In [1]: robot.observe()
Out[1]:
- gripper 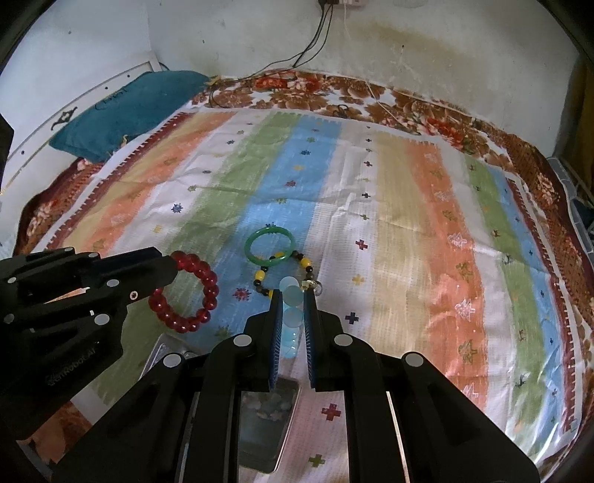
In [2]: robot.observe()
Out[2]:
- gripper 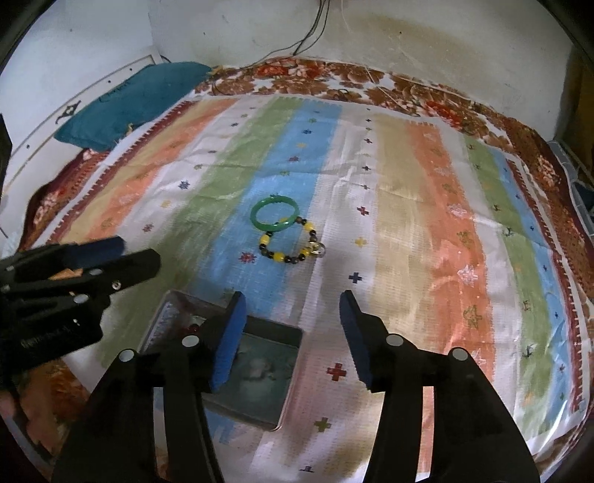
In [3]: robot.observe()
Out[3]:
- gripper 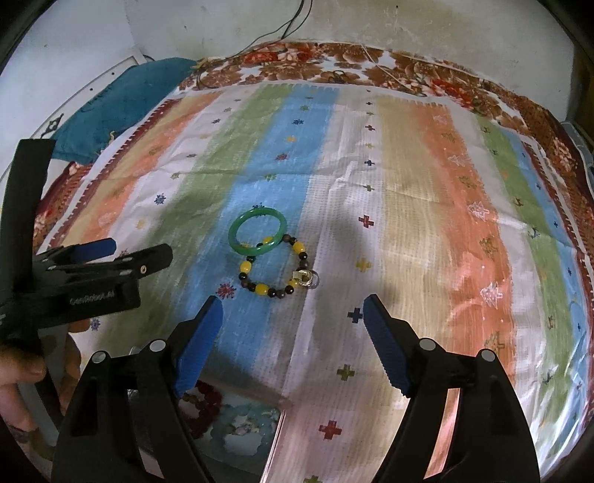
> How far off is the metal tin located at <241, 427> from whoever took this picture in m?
0.157
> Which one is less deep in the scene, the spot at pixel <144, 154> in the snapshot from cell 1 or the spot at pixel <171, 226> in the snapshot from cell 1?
spot at pixel <171, 226> in the snapshot from cell 1
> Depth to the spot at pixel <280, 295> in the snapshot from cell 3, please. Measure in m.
0.229
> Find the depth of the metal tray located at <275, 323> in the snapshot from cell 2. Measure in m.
0.183
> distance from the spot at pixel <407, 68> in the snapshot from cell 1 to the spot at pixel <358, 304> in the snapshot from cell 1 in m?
0.896
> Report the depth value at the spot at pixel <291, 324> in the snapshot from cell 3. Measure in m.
0.216
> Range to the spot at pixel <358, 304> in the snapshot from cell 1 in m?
0.270
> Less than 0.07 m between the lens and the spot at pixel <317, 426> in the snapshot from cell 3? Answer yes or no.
no
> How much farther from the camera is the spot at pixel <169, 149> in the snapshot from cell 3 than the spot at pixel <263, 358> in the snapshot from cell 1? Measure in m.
0.342
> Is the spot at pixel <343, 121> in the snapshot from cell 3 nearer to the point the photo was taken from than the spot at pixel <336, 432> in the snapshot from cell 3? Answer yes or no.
no
